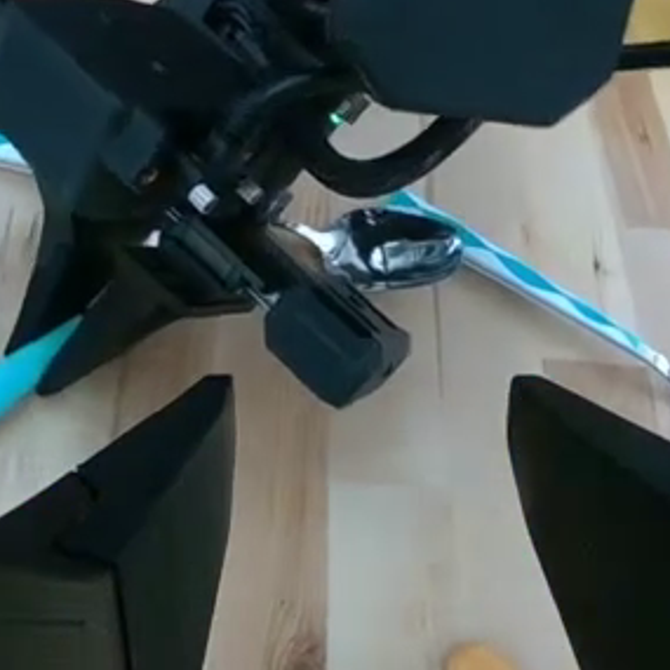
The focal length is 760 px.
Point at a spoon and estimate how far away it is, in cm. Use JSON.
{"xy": [393, 250], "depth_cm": 30.4}
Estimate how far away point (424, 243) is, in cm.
30.7
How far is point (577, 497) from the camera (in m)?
0.084
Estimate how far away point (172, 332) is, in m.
0.285
